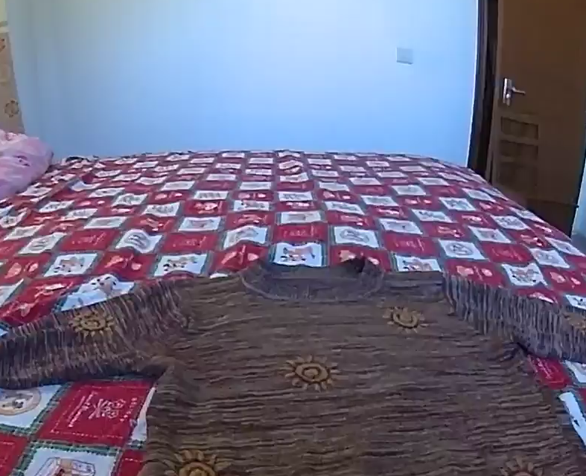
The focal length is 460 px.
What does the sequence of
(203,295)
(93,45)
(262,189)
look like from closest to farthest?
(203,295) → (262,189) → (93,45)

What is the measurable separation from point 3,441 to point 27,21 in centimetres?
264.0

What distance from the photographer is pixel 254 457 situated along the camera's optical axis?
12.73 inches

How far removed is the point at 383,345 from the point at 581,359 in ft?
0.865

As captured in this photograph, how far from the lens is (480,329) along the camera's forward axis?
51.6 cm

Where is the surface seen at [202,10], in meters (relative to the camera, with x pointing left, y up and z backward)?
(0.458, 1.304, -2.296)

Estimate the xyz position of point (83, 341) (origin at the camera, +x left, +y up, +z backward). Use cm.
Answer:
(23.9, -11.0, -47.2)

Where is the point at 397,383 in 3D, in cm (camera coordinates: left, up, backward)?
(-10.1, -13.4, -40.9)

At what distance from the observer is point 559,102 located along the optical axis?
7.804 feet

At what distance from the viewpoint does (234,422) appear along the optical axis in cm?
35.8

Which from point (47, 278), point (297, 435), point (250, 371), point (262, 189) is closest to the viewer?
point (297, 435)

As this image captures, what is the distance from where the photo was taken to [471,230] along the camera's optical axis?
0.880m

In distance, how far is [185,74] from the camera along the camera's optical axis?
7.881 feet

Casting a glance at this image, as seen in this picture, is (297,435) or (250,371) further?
(250,371)

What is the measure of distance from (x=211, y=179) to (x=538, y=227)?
82.2 centimetres

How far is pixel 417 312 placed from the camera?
1.784ft

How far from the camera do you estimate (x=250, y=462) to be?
12.53 inches

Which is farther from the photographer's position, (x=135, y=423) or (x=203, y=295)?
(x=203, y=295)

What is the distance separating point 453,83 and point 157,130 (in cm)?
170.8

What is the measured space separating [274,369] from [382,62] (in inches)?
93.50

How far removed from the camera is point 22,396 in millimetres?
369

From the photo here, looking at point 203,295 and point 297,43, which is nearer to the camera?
point 203,295

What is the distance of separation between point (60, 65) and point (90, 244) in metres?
2.114
